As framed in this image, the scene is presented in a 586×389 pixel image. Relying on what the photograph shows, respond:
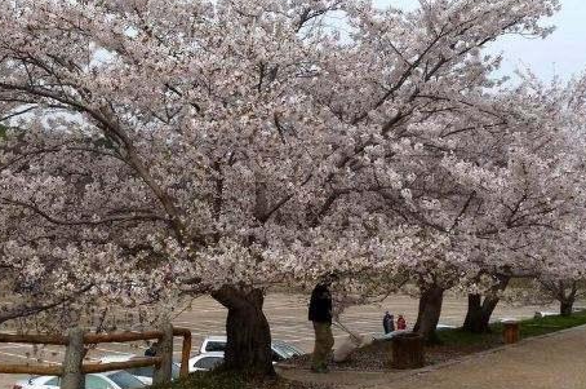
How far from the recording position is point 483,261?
33.3ft

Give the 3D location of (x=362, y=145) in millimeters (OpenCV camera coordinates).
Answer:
(835, -596, 9127)

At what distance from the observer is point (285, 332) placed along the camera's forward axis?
108ft

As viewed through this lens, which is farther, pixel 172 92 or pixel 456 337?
pixel 456 337

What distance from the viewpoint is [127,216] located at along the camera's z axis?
897 centimetres

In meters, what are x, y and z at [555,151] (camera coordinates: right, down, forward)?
(3.73, -0.61, 10.85)

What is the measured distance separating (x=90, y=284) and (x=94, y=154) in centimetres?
284

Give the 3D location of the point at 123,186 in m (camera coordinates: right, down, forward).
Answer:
(-2.21, -0.10, 9.66)

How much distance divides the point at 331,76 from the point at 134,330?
4249 mm

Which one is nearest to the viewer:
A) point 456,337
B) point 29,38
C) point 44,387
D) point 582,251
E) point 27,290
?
point 29,38

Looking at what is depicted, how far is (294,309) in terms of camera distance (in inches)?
1868

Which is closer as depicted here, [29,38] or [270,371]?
[29,38]

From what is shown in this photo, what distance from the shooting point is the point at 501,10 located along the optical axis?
29.8ft

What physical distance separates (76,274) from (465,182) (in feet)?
15.0

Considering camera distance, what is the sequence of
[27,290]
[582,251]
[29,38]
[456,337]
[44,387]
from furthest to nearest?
1. [456,337]
2. [44,387]
3. [582,251]
4. [27,290]
5. [29,38]

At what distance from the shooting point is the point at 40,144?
966 cm

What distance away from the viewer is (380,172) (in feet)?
28.7

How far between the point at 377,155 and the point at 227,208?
1888mm

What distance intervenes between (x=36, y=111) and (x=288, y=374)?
524 centimetres

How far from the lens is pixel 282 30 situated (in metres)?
8.46

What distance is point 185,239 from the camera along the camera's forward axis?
8.40 metres

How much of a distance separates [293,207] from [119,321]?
266 centimetres
